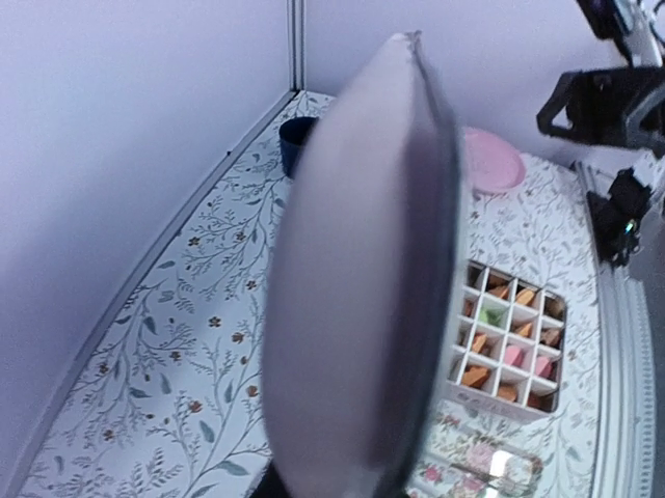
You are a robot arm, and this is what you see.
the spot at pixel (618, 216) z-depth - 0.528m
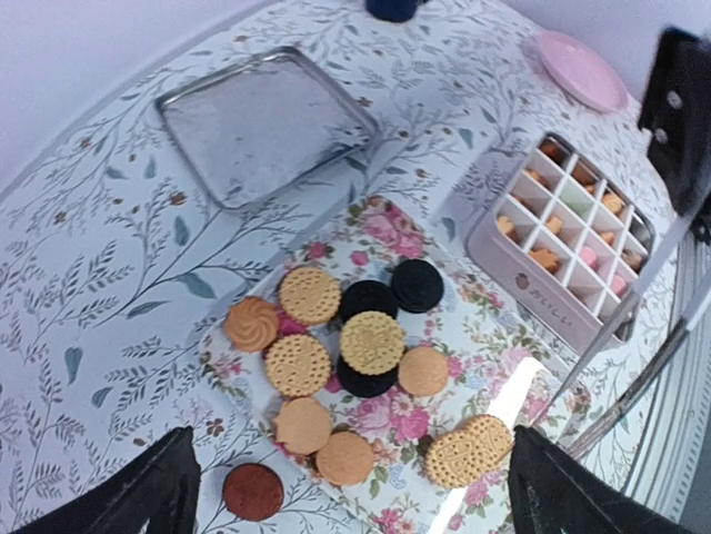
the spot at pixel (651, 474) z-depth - 0.283m
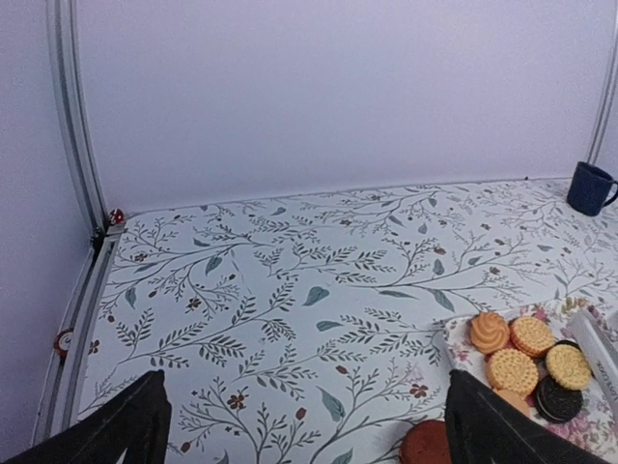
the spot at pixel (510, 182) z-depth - 0.595m
